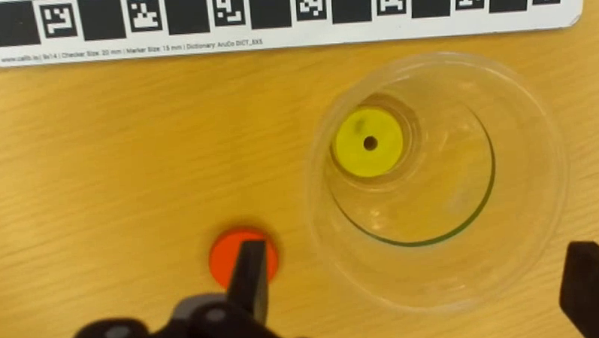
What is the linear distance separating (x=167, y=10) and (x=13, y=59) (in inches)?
3.04

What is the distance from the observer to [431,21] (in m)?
0.278

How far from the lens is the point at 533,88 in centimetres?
29.7

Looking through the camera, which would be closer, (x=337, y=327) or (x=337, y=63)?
(x=337, y=63)

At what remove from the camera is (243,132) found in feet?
0.958

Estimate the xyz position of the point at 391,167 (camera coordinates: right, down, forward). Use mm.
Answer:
(51, -1, 300)

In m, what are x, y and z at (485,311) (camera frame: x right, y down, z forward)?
(0.112, 0.085, 0.326)

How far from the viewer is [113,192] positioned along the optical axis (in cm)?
29.5

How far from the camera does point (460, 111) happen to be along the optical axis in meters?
0.297

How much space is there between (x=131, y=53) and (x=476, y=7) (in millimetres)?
173

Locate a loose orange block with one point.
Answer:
(224,260)

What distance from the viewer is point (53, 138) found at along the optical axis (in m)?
0.287

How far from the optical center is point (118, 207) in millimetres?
297

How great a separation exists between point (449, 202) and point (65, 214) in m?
0.209

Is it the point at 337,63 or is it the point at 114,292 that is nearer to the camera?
the point at 337,63

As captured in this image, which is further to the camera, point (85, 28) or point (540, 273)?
point (540, 273)

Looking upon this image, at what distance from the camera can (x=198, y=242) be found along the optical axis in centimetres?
30.4

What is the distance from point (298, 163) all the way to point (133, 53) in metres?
0.100
